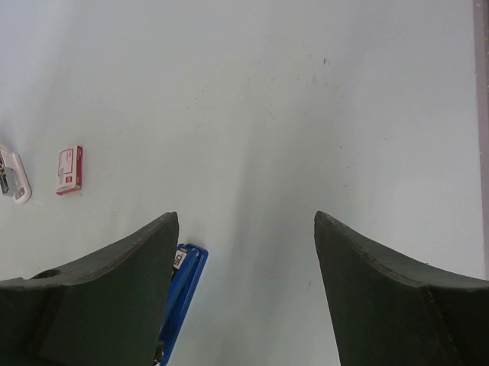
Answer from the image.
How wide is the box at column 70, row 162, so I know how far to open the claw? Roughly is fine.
38 mm.

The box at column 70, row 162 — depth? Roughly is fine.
468 mm.

